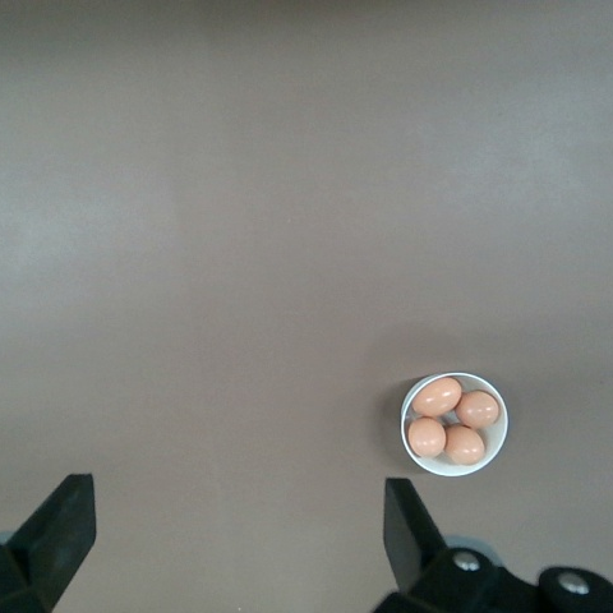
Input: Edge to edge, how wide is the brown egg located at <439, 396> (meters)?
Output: 0.033 meters
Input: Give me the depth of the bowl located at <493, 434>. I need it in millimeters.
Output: 543 millimeters
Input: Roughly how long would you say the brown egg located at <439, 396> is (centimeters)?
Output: 5.4 centimeters
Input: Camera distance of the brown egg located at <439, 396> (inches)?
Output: 21.3 inches
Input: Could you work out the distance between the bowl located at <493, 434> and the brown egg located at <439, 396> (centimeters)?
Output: 7.5 centimeters
